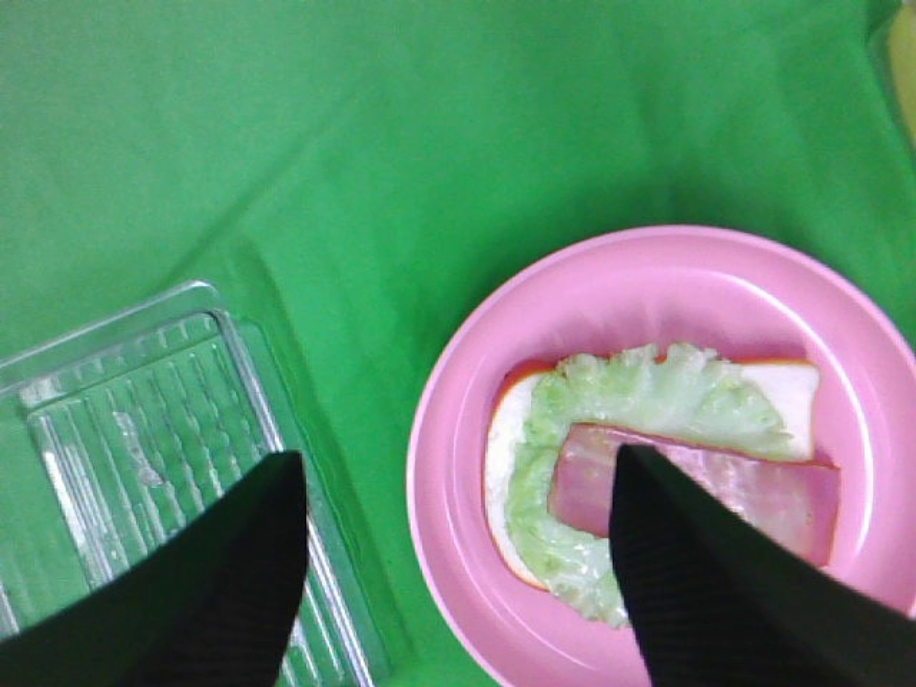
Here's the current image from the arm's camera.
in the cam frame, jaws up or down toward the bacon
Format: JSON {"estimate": "down"}
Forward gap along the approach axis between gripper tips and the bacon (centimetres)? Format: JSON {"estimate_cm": 12.6}
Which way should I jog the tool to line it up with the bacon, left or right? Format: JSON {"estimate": "right"}
